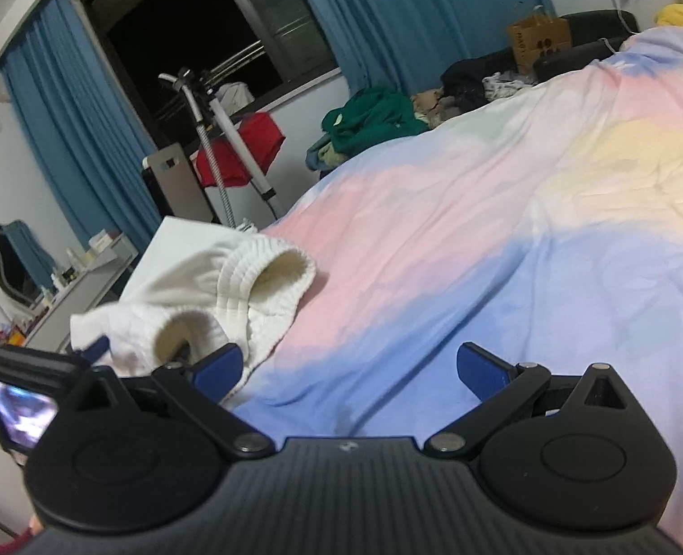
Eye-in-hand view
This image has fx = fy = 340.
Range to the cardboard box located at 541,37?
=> 103.8 centimetres.
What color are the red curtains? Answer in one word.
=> Blue
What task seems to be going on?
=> The gripper seems to be handling a white garment on the bed, perhaps to fold it.
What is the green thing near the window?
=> It looks like a crumpled piece of green clothing or fabric.
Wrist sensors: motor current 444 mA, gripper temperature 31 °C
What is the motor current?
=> The motor current is 444 mA.
